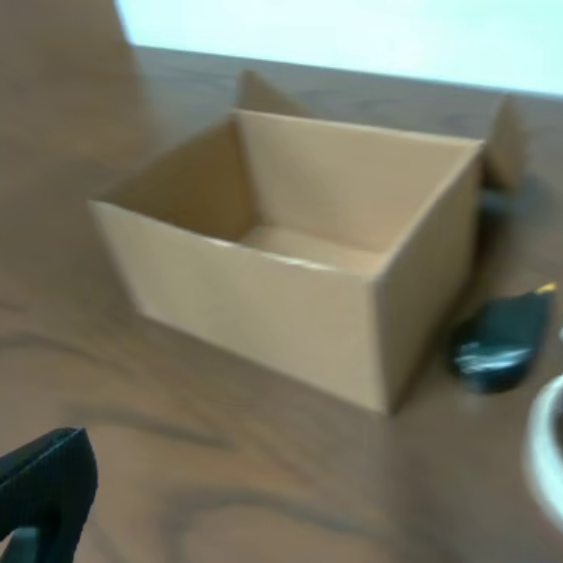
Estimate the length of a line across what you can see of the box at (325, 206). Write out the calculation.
Actual size: about 21.6 cm
Edges: (179, 145), (468, 267)
Size in pixels = sqrt((468 - 179)^2 + (267 - 145)^2) = 314 px
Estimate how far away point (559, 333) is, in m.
0.307
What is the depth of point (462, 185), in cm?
28.5
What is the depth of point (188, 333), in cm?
34.3
